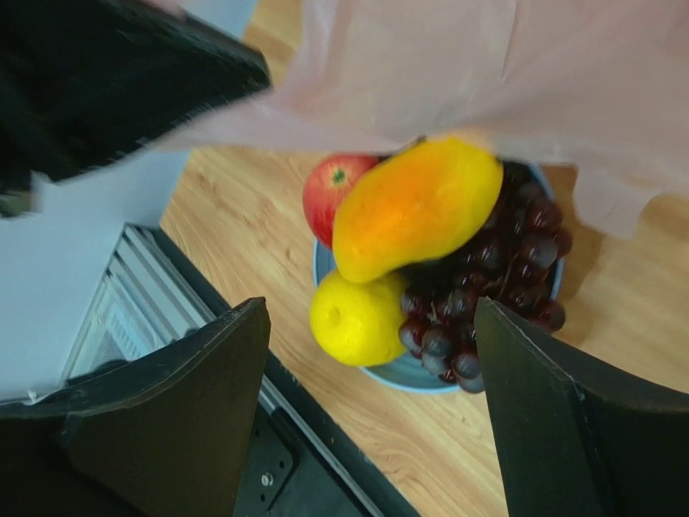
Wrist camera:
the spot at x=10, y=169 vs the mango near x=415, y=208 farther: the mango near x=415, y=208
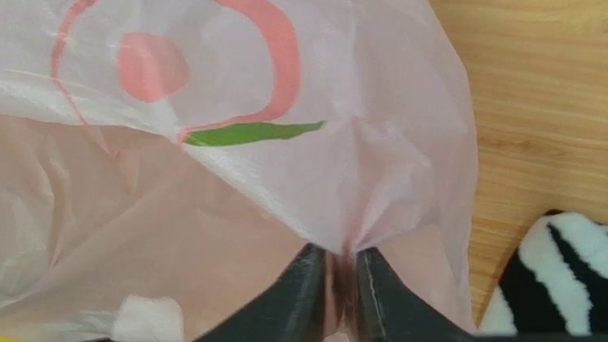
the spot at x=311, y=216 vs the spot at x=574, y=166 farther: the spot at x=574, y=166
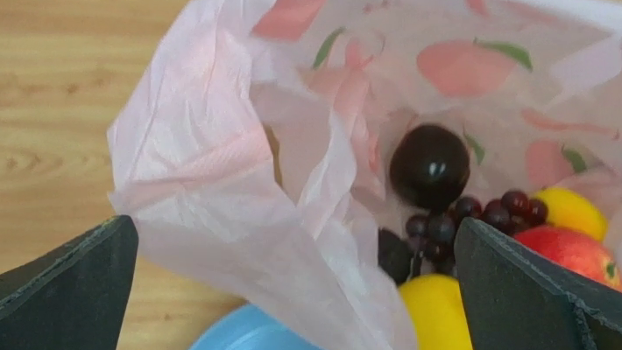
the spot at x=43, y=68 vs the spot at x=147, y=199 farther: the spot at x=43, y=68
